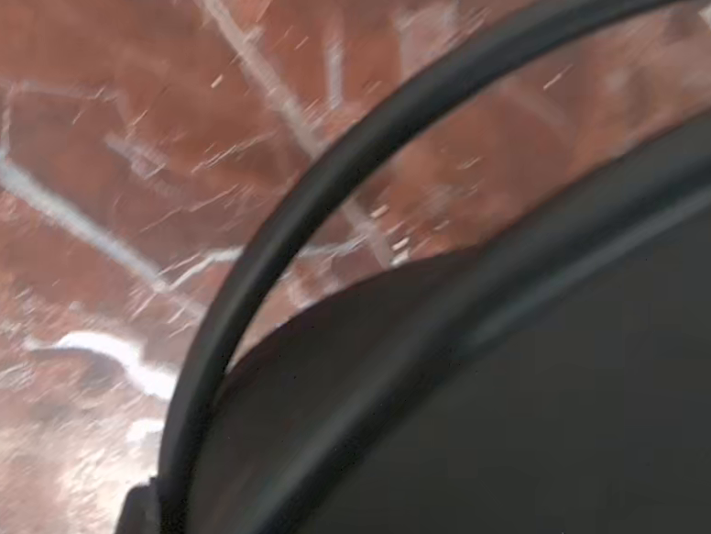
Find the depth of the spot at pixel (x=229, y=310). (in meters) 0.090 m
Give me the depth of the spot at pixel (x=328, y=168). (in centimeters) 9.0 cm
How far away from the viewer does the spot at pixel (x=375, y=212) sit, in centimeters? 26.6 cm
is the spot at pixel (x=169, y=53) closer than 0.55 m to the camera yes
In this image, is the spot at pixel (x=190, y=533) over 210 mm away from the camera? no
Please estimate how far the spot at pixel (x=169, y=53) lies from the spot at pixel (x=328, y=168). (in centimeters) 16.8 cm
